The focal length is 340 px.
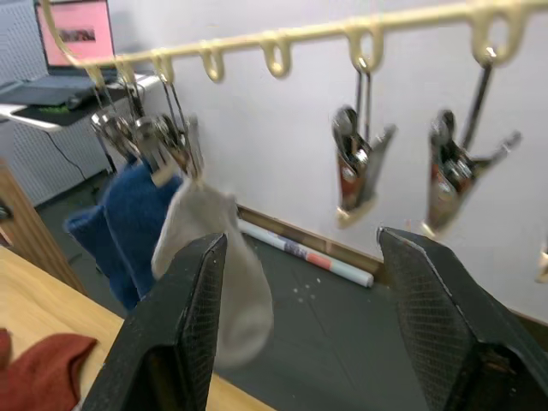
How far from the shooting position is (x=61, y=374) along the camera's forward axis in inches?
11.31

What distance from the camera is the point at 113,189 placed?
236 millimetres

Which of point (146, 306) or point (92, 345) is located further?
point (92, 345)

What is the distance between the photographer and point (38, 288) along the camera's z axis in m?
0.379

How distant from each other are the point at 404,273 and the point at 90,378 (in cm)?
30.9

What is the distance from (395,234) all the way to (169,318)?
0.218 ft

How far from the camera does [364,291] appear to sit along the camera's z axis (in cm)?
111.8

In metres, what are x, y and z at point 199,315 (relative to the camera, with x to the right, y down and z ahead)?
(-0.016, 0.024, 0.070)

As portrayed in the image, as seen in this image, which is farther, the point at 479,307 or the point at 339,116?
the point at 339,116

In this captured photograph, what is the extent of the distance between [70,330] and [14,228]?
0.212 m

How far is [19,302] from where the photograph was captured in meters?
0.365

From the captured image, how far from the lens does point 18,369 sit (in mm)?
293

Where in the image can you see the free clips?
(360, 167)

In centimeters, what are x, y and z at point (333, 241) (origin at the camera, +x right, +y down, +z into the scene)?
(20.8, 13.8, 120.8)

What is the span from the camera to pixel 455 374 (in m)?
0.065

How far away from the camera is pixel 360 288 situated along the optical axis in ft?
3.700

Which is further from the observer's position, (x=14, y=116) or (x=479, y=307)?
(x=14, y=116)

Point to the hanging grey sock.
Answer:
(243, 295)
